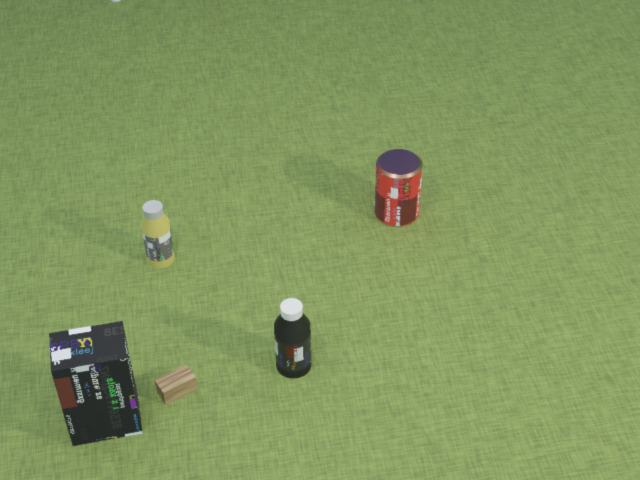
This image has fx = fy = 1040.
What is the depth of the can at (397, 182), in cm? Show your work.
True size ~ 12.6 cm
Opposite edges: (395, 226), (400, 149)
Apparent size = sqrt((400 - 395)**2 + (226 - 149)**2) = 77 px
Depth = focal length * true size / apparent size = 1040 * 12.6 / 77 = 170.2 cm
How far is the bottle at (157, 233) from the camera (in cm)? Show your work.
True size ~ 4.1 cm
Opposite edges: (143, 236), (170, 232)
Apparent size = sqrt((170 - 143)**2 + (236 - 232)**2) = 27 px
Depth = focal length * true size / apparent size = 1040 * 4.1 / 27 = 157.9 cm
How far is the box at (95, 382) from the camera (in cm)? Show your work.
True size ~ 9.7 cm
Opposite edges: (56, 390), (133, 376)
Apparent size = sqrt((133 - 56)**2 + (390 - 376)**2) = 78 px
Depth = focal length * true size / apparent size = 1040 * 9.7 / 78 = 129.3 cm
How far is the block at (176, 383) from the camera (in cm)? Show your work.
True size ~ 5.6 cm
Opposite edges: (158, 393), (194, 375)
Apparent size = sqrt((194 - 158)**2 + (393 - 375)**2) = 40 px
Depth = focal length * true size / apparent size = 1040 * 5.6 / 40 = 145.6 cm
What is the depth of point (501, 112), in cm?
193.2
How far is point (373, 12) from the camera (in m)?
2.194
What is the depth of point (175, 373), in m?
1.449
